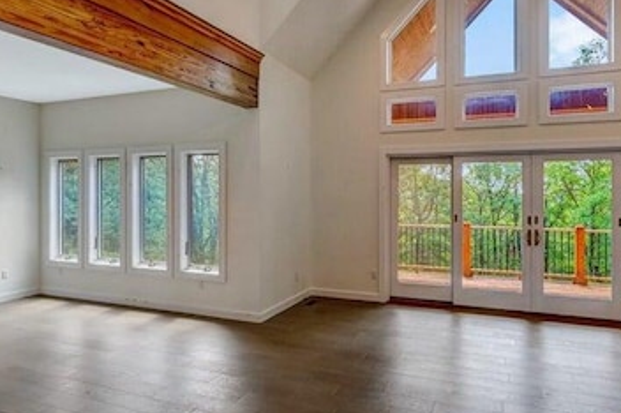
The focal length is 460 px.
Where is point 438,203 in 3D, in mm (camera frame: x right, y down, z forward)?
(1719, -51, 6375)

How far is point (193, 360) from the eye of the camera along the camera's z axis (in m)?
4.20

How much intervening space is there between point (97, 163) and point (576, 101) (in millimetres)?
6484

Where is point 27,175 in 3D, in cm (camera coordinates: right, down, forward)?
(-434, -48, 691)

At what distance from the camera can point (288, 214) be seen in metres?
6.11

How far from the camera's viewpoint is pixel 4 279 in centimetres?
657

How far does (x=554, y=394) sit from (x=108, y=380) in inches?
137

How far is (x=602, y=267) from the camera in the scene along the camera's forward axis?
5704mm

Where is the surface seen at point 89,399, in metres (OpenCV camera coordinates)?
(-1.63, 1.41, 3.39)

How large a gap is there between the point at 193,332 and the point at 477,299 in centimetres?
361

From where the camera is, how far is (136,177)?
253 inches

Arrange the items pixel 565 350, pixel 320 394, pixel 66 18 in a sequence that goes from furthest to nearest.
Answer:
pixel 565 350, pixel 320 394, pixel 66 18

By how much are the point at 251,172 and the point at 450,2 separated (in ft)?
11.4

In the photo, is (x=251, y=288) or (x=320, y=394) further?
(x=251, y=288)

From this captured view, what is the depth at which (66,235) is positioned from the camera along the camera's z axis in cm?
703

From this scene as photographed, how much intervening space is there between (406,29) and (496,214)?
279 cm

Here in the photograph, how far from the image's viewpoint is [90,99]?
665cm

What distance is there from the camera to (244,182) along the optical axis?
18.1 feet

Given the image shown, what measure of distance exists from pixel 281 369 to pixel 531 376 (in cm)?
207

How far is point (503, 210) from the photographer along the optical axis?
606cm

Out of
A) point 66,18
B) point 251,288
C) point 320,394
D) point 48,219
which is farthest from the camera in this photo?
point 48,219

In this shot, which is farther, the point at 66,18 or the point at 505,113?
the point at 505,113
